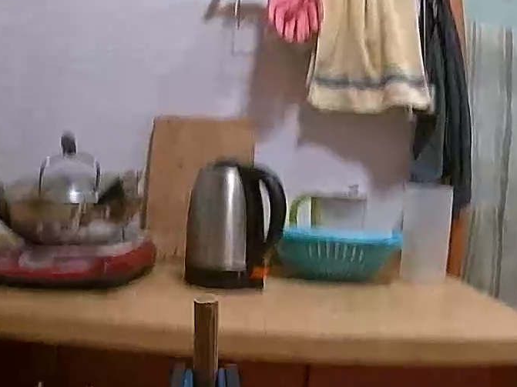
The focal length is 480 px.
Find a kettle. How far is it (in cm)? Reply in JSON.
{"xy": [229, 243], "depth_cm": 83.0}
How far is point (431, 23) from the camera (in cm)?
98.4
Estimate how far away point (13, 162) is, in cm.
122.8
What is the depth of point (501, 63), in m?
1.279
